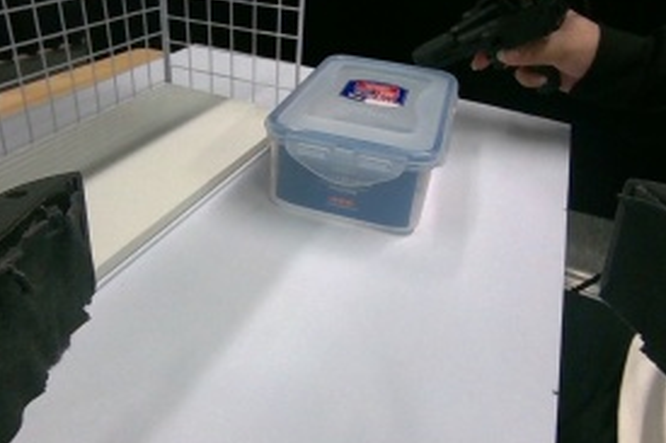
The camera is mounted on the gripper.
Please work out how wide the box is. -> Approx. 121 mm
